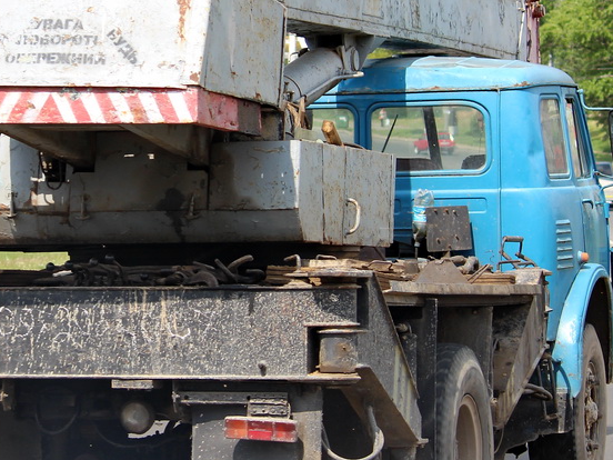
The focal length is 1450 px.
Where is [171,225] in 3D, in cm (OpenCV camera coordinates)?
(-59, -2, 626)

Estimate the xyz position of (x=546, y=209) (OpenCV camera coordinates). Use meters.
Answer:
(1.38, -0.12, 8.42)

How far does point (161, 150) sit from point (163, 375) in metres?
1.08

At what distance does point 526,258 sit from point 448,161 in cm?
73

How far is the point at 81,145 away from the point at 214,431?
1.40m

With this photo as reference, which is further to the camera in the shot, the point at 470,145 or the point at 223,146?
the point at 470,145

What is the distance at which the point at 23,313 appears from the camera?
18.7ft

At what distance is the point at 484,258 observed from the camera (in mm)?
8413

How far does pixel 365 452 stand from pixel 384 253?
1.88m

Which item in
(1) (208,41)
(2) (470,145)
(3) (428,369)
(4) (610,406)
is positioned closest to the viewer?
(1) (208,41)

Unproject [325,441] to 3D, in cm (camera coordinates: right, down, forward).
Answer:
(7, 82, 562)

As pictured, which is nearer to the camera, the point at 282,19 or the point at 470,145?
the point at 282,19

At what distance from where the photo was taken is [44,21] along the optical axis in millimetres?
5424

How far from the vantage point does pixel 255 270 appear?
19.8ft

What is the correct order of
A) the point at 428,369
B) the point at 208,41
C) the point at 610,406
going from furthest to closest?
1. the point at 610,406
2. the point at 428,369
3. the point at 208,41

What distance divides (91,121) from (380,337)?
1.40 m

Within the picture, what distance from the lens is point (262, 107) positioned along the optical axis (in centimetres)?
609

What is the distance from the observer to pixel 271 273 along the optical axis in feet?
18.5

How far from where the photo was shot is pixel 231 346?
550 centimetres

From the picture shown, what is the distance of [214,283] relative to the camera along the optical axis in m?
5.66

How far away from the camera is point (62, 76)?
5.38m

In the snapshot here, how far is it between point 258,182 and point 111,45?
3.19 feet

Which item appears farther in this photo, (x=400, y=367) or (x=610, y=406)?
(x=610, y=406)
